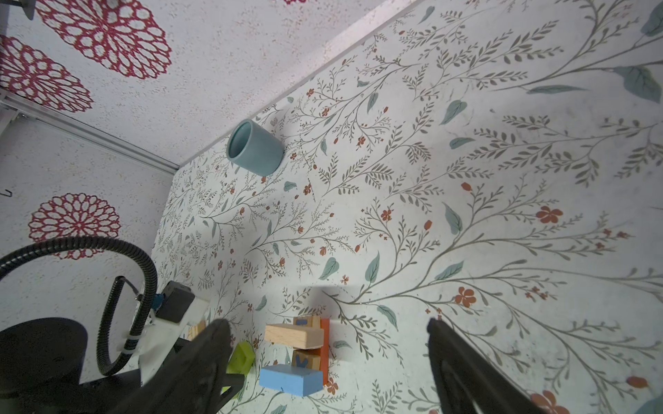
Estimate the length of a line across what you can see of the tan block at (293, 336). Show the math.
Actual size ~ 6.3 cm
Edges: (265, 333), (323, 340)
Size in the image = sqrt((323 - 265)**2 + (340 - 333)**2) = 58 px
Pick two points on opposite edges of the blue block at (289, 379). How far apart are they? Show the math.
Actual size ~ 6.5 cm
Edges: (259, 373), (322, 386)
Size in the image = sqrt((322 - 259)**2 + (386 - 373)**2) = 64 px
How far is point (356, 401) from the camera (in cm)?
22.9
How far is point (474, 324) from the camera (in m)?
0.192
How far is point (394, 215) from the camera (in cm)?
26.5
